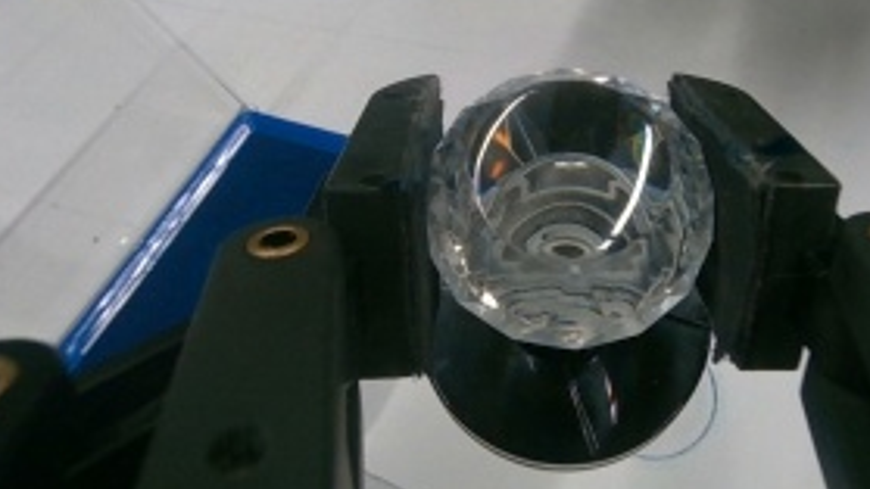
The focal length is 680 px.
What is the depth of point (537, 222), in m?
0.092
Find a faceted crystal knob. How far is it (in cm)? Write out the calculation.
Pixel: (569, 182)
Edge pixels: (572, 73), (572, 347)
Apparent span = 347 - 73 = 274 px
Actual span ≈ 3.9 cm
Distance = focal length * actual span / apparent span = 680 * 3.9 / 274 = 9.7 cm
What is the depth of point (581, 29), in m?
0.300
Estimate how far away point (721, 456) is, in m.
0.193
